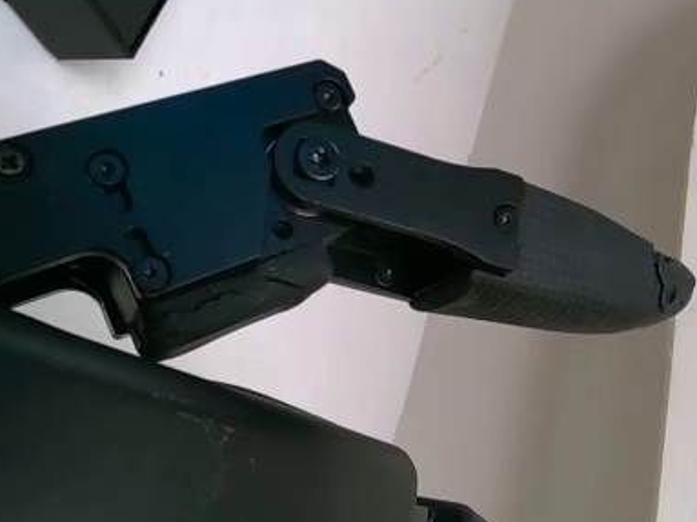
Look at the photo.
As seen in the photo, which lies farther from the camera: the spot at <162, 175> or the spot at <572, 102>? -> The spot at <572, 102>.
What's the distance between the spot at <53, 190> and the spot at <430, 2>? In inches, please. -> 25.3 inches.
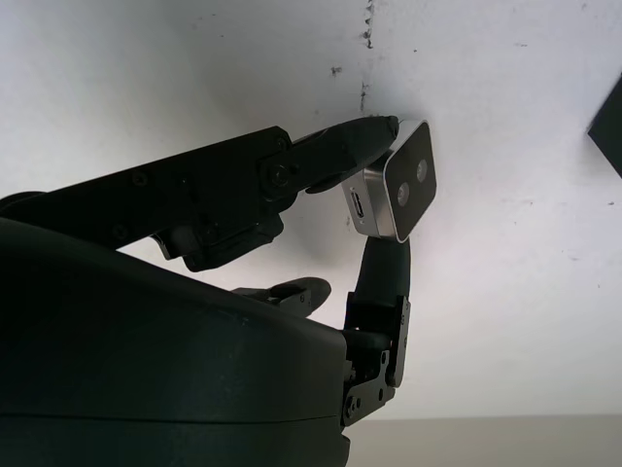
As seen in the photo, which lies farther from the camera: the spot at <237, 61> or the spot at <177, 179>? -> The spot at <237, 61>.
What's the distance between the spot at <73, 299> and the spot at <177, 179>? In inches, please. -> 1.5 inches.
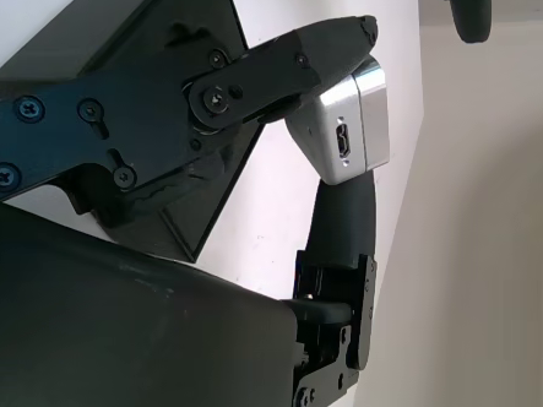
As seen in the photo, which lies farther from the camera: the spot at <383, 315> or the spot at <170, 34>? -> The spot at <383, 315>.
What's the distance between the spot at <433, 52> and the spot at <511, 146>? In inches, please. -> 11.1 inches.
